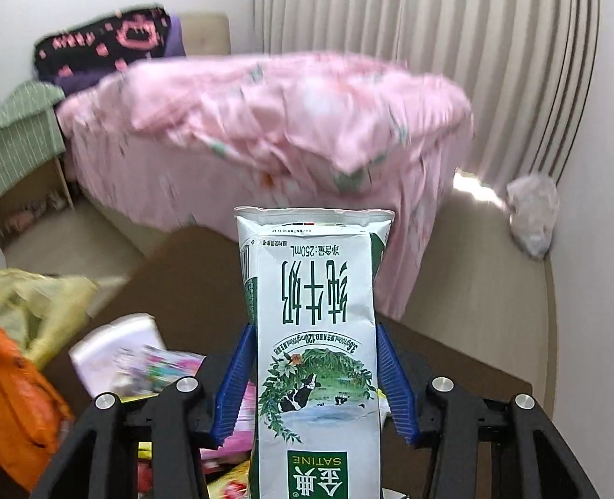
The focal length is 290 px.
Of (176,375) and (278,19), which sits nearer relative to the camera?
(176,375)

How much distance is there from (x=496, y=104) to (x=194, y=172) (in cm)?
190.4

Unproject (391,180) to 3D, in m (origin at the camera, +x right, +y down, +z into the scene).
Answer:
(0.119, -0.097, 0.388)

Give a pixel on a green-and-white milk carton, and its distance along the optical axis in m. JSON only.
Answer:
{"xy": [318, 363], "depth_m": 0.102}

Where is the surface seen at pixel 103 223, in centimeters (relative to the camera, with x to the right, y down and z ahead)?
(-104.8, -14.3, 121.6)

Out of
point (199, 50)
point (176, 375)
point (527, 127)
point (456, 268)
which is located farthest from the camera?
point (199, 50)

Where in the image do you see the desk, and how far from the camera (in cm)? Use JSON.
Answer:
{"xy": [183, 289], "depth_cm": 32.7}

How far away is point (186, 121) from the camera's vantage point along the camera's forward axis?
0.51 meters

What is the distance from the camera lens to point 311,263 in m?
0.12

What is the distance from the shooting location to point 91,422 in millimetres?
51

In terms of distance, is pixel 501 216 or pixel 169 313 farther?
pixel 501 216

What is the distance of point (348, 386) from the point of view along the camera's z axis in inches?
3.92

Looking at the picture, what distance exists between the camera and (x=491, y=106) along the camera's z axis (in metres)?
1.46

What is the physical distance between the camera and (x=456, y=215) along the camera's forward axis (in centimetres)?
152.0

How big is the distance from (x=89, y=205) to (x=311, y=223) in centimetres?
177.3

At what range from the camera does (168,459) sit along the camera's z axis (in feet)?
0.15

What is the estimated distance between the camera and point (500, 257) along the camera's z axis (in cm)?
124.8

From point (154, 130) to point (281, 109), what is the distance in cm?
29.1

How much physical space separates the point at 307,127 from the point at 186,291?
24.8 centimetres
